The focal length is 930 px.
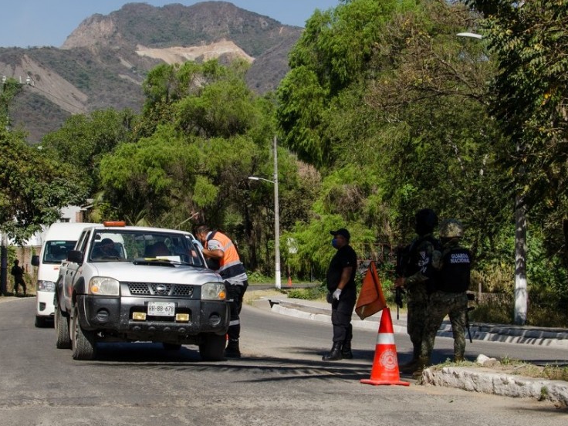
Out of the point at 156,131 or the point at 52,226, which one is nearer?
the point at 52,226

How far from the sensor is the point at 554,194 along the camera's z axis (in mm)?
15075

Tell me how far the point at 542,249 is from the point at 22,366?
2239 centimetres

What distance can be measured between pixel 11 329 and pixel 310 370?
392 inches

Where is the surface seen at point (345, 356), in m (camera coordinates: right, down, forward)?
(0.90, 2.11, 13.70)

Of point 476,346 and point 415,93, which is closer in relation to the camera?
point 476,346

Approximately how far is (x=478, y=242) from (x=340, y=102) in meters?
20.9

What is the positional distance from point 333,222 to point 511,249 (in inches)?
601

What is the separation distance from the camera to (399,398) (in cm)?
883

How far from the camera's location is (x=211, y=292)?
39.3 feet

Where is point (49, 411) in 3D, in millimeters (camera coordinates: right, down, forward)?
(-1956, 1659, 7784)

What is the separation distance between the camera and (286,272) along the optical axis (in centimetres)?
6848

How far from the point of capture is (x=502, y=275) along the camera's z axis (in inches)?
1229

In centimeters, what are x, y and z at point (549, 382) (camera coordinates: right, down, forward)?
(246, 157, 860)

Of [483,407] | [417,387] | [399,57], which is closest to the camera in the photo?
[483,407]

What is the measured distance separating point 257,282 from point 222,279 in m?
51.3

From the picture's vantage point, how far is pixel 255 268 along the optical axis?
69997 mm

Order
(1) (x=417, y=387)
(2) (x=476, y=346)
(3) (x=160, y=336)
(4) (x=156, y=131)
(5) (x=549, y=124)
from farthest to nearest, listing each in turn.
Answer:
1. (4) (x=156, y=131)
2. (2) (x=476, y=346)
3. (5) (x=549, y=124)
4. (3) (x=160, y=336)
5. (1) (x=417, y=387)

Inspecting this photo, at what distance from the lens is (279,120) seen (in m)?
52.2

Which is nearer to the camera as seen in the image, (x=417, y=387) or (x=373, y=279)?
(x=417, y=387)

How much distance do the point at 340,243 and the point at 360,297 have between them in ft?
4.53

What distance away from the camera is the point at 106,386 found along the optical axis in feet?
30.5

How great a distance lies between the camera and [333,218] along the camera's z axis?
44481 millimetres
